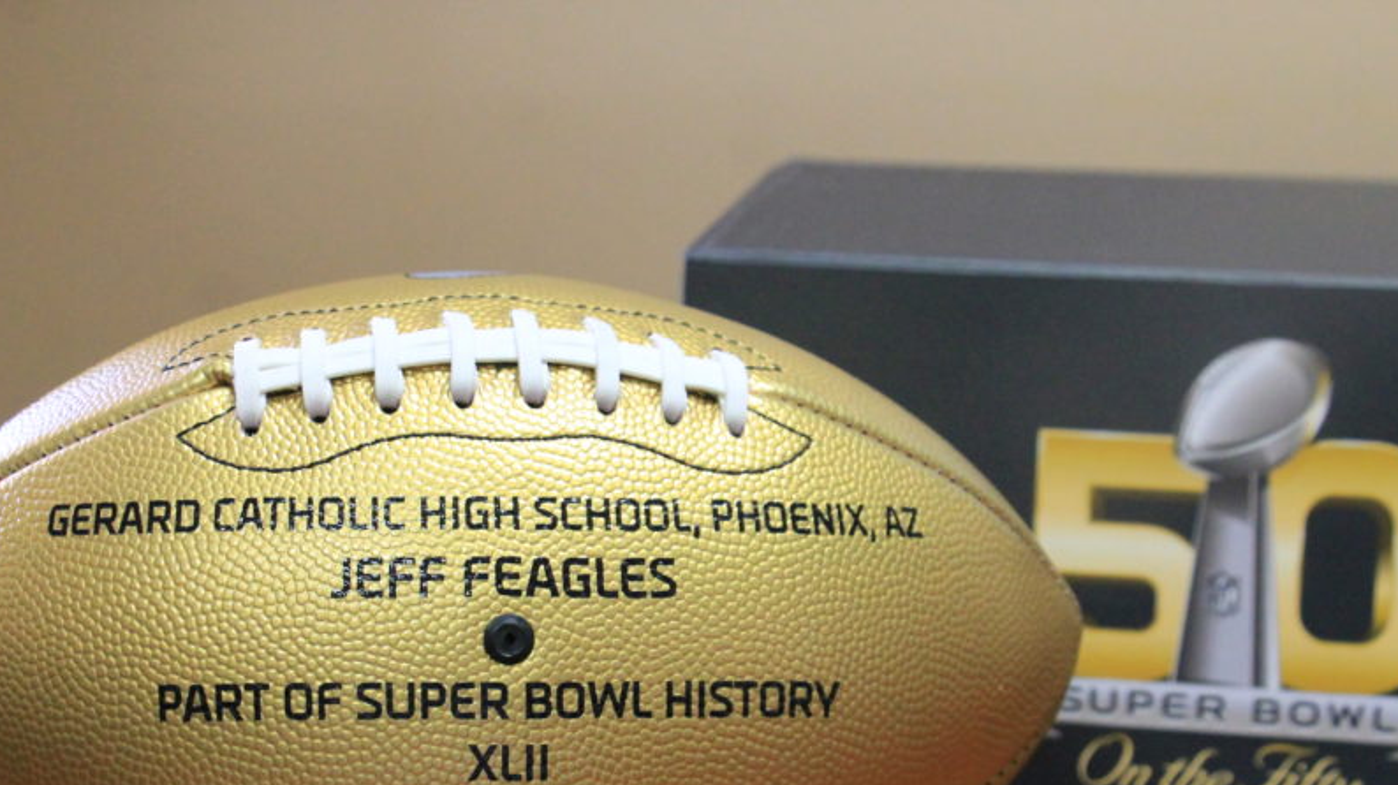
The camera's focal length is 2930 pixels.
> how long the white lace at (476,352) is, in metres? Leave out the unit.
0.116
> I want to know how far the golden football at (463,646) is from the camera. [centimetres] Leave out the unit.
64.8
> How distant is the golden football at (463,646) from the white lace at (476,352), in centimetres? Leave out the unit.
6.9
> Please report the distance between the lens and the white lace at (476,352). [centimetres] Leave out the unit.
66.6
